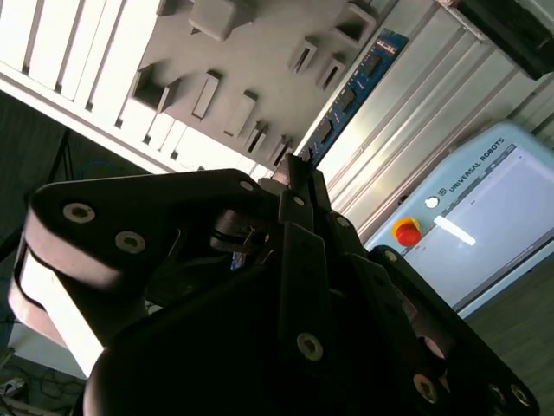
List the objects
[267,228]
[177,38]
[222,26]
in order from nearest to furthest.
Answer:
[267,228], [222,26], [177,38]

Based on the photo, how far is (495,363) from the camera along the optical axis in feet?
0.309

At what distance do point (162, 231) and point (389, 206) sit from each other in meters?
0.436

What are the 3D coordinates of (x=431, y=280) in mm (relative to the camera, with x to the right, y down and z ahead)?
(230, 111, 504)

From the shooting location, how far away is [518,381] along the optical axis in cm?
9.2

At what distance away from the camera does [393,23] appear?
1.190 ft

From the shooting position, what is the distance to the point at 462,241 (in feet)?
1.525

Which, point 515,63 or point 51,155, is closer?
point 515,63

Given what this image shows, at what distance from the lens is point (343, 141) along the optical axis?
434 millimetres

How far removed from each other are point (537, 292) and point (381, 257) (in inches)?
82.61

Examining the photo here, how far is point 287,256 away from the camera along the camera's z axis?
0.292ft

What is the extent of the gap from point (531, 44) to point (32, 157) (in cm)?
166.2

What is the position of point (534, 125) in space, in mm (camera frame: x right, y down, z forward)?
(313, -97, 411)

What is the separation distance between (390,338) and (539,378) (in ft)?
9.098

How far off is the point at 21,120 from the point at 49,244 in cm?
160.3

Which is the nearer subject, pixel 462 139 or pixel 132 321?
pixel 132 321

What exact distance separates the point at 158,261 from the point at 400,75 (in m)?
0.389

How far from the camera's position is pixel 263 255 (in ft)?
0.335

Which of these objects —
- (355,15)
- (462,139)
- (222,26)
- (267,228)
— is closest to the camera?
(267,228)

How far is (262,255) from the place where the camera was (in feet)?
0.337

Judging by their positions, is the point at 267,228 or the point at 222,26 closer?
the point at 267,228

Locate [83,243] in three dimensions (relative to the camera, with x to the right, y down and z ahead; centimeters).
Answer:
(-3.9, 0.8, 6.9)

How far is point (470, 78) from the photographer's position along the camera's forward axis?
38.6 cm
